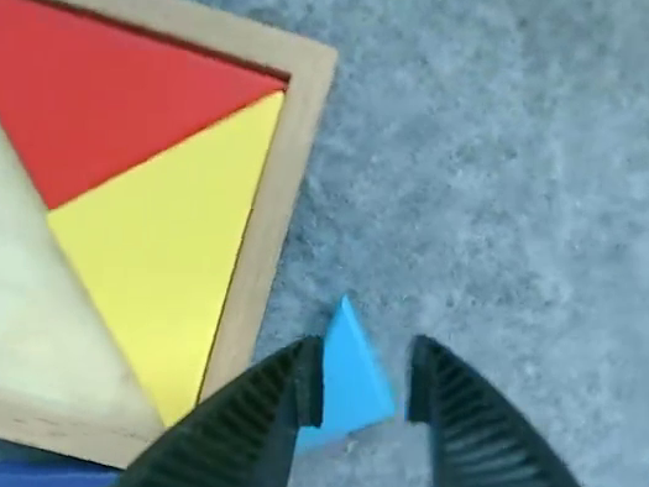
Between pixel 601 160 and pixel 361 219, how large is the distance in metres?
0.068

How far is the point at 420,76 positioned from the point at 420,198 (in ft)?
0.110

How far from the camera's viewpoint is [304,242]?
0.156 meters

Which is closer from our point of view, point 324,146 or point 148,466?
point 148,466

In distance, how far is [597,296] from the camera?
0.496ft

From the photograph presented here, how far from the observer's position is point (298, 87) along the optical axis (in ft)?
0.482

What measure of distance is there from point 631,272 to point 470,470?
96mm

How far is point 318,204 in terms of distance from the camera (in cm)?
15.5

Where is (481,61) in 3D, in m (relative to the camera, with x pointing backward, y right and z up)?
(-0.152, 0.043, 0.050)

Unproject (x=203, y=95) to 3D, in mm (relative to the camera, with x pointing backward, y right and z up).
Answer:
(-147, -31, 38)

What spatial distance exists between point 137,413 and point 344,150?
0.090m

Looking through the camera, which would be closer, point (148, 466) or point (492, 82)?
point (148, 466)

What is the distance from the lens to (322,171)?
155 mm

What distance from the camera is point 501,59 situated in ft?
0.497

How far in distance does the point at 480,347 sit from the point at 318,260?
0.169 feet

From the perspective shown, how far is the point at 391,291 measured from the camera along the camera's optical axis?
0.506ft

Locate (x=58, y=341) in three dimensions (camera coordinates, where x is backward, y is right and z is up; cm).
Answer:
(-15.5, -7.1, -2.6)

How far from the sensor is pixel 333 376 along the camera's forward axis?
0.149 meters

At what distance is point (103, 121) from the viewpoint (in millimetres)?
148

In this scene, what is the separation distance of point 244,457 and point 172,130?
9.0cm
